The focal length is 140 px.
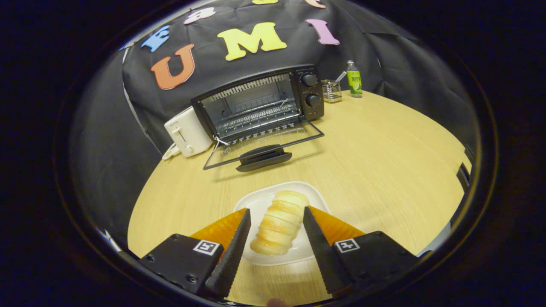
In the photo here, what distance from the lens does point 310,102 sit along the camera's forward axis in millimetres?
329

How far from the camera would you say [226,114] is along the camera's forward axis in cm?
48.5

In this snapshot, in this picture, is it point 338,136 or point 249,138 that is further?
point 249,138

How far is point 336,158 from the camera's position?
9.56 inches

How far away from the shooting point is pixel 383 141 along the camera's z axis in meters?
0.234

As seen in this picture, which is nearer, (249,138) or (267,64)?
(249,138)

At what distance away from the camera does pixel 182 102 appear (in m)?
0.597

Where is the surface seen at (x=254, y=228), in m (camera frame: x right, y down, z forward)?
(-0.032, 0.119, 0.166)

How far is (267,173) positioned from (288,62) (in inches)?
28.70

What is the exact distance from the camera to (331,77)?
68.0cm

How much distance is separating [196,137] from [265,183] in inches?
11.66

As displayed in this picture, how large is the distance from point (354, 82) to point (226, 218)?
0.679 meters

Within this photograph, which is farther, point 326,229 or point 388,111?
point 388,111

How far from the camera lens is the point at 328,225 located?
0.096 meters

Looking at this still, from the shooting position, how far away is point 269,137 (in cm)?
38.4

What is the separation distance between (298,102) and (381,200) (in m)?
0.318

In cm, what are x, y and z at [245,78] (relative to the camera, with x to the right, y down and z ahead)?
(-7.6, -21.4, 27.6)
